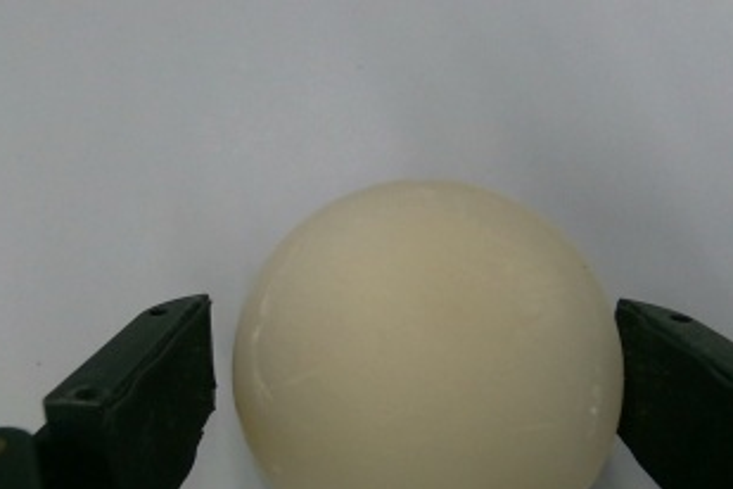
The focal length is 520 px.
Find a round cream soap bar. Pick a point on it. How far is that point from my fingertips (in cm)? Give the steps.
Where the fingertips would meet: at (397, 324), depth ≈ 11.2 cm
Round cream soap bar: at (430, 369), depth ≈ 8.1 cm
Forward = object depth - fingertip depth = 8.1 - 11.2 = -3.1 cm
Right of the fingertips ≈ 0.3 cm
Down from the fingertips ≈ 0.5 cm
Straight-line distance = √(forward² + right² + down²) = √((-3.1)² + 0.3² + 0.5²) = 3.2 cm
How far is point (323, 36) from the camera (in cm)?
13.4
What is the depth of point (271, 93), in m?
0.132
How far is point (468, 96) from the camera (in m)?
0.128
